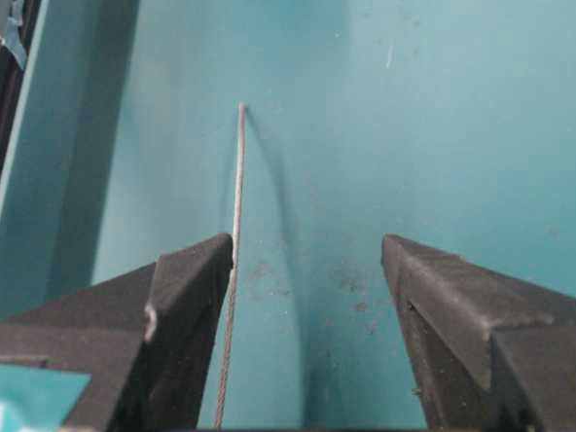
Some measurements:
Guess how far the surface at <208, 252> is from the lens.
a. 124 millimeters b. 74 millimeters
a
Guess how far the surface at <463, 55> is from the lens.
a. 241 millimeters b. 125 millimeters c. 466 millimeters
a
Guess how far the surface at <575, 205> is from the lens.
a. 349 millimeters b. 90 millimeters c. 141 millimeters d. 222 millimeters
d
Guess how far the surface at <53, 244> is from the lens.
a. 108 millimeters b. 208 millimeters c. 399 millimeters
b
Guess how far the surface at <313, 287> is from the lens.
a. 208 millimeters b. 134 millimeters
a
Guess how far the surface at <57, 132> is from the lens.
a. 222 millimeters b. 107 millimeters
a
